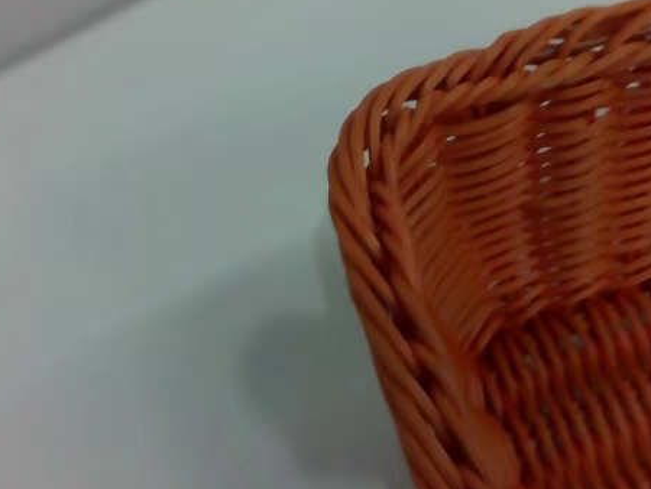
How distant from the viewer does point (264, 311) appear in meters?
0.365

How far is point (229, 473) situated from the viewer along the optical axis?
33.7cm

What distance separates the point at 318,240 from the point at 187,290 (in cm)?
6.0

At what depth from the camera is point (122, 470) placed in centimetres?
34.4

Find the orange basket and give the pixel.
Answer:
(423, 358)

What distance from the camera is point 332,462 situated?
0.335m

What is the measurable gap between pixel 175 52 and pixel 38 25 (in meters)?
0.075

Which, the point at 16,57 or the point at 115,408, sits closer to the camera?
the point at 115,408

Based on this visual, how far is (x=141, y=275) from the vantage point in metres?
0.382

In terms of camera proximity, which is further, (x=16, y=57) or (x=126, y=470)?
(x=16, y=57)

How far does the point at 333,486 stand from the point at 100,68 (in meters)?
0.241

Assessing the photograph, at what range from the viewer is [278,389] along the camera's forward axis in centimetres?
34.9

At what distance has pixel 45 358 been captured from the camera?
0.372 metres

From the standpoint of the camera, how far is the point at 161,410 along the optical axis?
0.353 metres

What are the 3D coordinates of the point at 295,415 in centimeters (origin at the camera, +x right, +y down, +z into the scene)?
(-1.2, 6.7, 34.4)

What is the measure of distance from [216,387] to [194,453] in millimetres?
27

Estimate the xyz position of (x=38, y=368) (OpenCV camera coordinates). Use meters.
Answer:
(-0.121, 0.052, 0.370)
